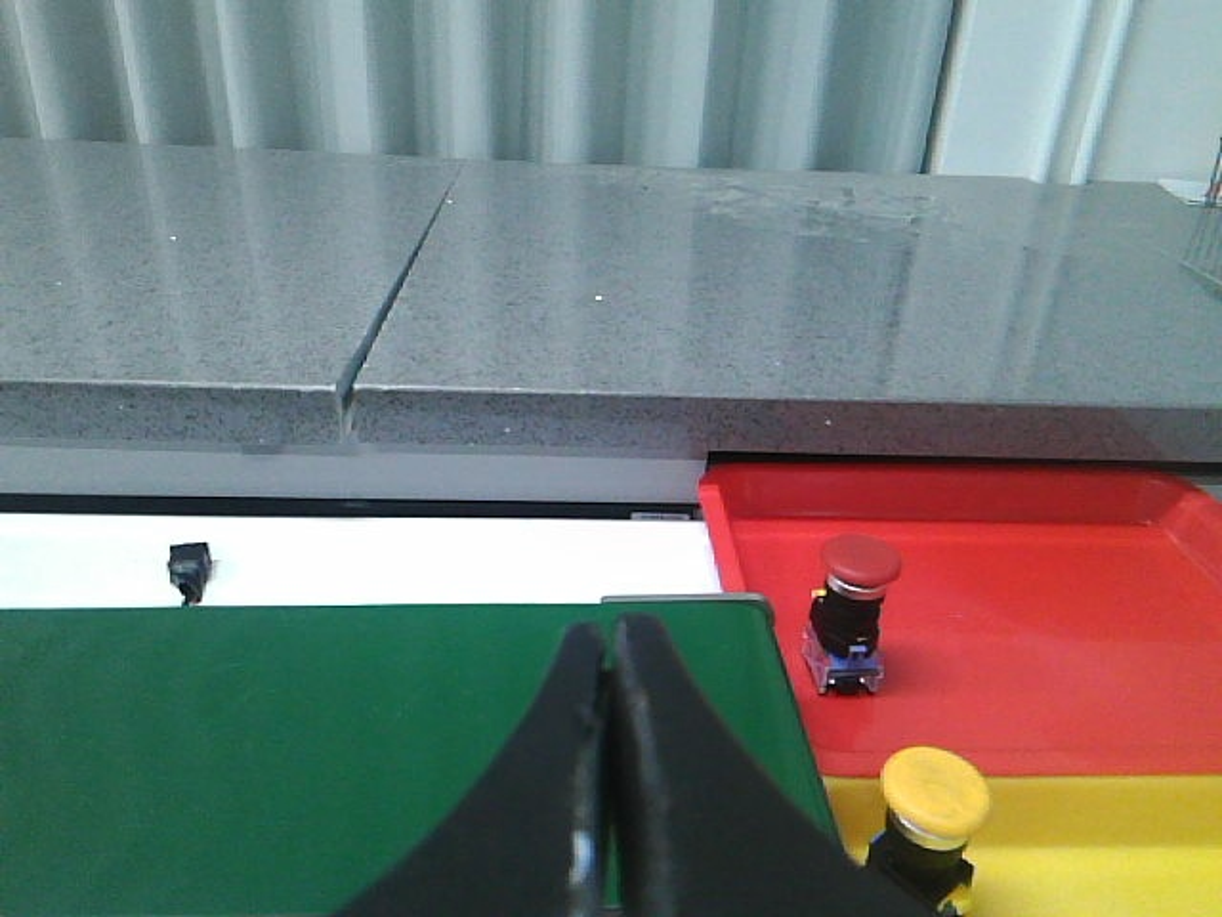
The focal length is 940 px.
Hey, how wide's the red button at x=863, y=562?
3.7 cm
